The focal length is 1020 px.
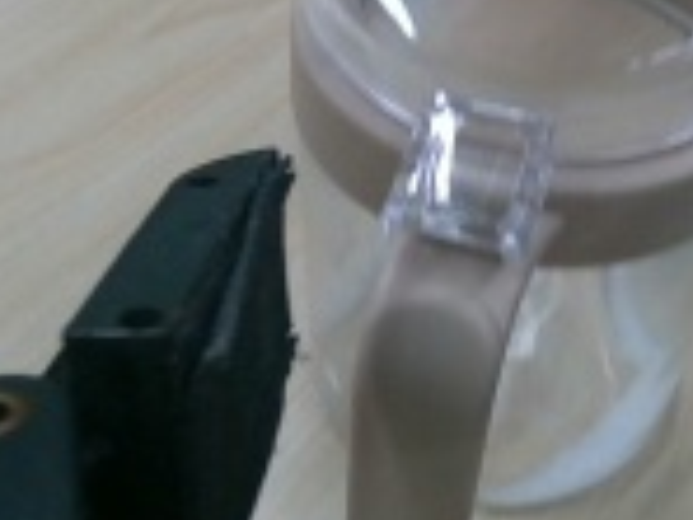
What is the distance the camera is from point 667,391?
7.71 inches

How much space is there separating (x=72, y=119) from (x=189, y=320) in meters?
0.208

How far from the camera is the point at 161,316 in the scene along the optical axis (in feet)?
0.248

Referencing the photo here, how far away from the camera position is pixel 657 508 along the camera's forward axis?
0.200m

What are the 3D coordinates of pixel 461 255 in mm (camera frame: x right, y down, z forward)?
(14, -1, 125)

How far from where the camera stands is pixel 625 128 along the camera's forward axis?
0.130 m

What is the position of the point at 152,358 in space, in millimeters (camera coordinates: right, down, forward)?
(-13, 7, 74)

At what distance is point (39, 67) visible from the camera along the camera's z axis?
0.934ft

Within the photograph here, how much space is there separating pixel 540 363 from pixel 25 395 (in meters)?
0.108

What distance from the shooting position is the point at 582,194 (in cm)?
13.0

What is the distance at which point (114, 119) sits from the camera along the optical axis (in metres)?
0.271

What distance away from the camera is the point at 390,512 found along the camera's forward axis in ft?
0.465

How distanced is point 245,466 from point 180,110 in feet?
0.639

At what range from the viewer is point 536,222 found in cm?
12.3

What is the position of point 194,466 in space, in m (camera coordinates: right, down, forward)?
(-0.011, 0.015, 0.077)
